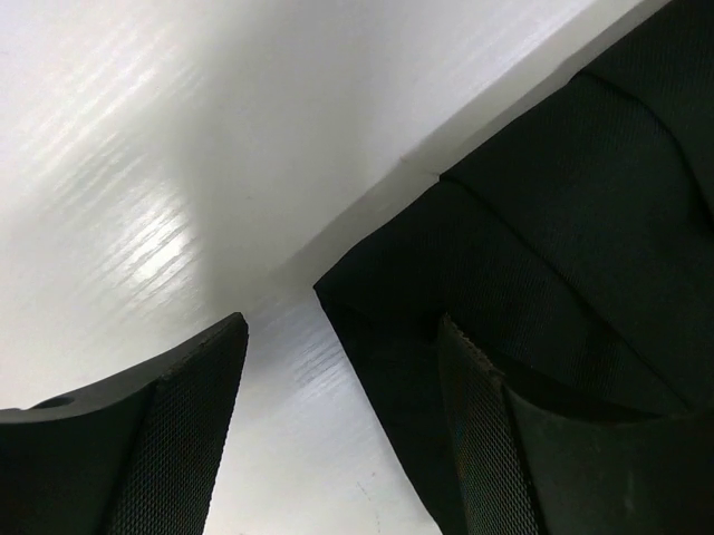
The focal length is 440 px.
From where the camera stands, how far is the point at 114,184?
13.4 centimetres

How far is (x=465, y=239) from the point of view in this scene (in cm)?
13.2

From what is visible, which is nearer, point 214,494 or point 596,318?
point 596,318

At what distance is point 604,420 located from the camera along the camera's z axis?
0.061 meters

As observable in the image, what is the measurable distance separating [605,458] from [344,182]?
0.111 metres

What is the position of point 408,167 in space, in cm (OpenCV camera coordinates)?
(1.7, -3.4, 14.4)

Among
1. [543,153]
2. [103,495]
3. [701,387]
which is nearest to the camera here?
[103,495]

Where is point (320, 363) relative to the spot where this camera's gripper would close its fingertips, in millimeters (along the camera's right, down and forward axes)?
(-8, 19, 18)

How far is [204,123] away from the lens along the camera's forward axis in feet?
0.429

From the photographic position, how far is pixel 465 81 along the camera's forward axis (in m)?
0.137

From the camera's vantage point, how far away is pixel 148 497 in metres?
0.080

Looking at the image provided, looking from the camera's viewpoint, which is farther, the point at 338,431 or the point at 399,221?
the point at 338,431

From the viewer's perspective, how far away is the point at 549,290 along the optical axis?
0.437ft

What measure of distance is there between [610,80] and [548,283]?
0.196 ft

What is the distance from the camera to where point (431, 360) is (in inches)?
6.09

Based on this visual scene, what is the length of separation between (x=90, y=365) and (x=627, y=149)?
18.6cm

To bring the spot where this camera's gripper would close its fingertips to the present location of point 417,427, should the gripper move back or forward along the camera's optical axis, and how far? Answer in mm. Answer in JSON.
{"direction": "forward", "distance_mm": 24}

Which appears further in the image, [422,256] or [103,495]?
[422,256]

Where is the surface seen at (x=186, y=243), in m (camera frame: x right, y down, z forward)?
(-0.056, -0.009, 0.143)

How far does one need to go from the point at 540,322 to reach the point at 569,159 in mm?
50

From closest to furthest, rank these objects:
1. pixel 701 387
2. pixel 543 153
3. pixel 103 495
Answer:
pixel 103 495, pixel 543 153, pixel 701 387

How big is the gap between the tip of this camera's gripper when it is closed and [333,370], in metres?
0.029

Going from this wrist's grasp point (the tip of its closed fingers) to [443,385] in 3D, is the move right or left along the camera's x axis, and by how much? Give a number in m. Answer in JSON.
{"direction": "right", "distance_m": 0.033}

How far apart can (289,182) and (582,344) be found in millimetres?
112

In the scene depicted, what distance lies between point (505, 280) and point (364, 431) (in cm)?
9.1

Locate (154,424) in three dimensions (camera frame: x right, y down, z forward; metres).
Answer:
(-0.038, 0.029, 0.082)

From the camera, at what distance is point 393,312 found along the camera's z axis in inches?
5.59
